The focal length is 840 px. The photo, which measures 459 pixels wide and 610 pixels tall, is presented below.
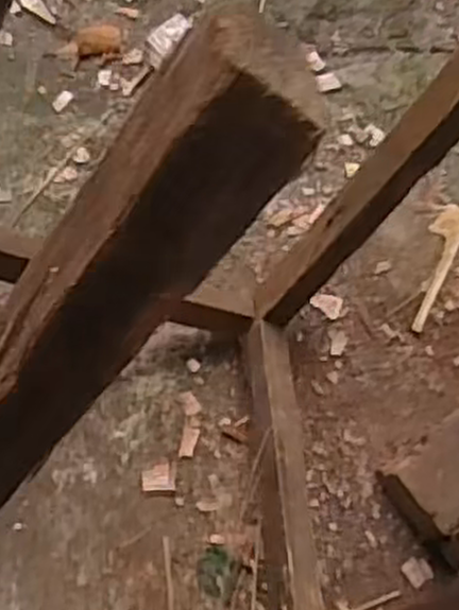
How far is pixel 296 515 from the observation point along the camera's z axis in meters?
0.529

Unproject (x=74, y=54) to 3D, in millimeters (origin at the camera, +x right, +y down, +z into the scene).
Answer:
(-140, -225, 753)

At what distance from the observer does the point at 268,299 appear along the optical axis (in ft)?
2.020

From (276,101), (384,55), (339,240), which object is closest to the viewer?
(276,101)

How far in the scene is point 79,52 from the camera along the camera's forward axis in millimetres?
753

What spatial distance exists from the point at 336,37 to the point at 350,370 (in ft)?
1.081

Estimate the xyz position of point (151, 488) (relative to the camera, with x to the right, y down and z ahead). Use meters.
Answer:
(-0.057, 0.133, 0.599)

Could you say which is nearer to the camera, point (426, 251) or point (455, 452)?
point (455, 452)

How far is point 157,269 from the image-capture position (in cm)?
17.4

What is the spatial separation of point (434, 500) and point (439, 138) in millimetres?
245

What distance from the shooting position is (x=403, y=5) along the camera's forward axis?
81.4cm

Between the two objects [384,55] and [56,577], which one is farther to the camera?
[384,55]

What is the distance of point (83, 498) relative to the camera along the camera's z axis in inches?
23.27

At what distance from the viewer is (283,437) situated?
0.561 meters

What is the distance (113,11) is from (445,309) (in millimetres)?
405

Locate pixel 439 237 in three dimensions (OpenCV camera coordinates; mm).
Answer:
(170, -55, 700)

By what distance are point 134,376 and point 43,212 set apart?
6.33 inches

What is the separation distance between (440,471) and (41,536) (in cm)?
28.1

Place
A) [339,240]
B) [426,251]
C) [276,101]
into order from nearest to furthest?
[276,101] → [339,240] → [426,251]

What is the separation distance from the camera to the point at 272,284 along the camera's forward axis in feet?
2.015

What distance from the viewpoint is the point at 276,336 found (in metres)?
0.612

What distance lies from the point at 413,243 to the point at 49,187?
0.997 ft
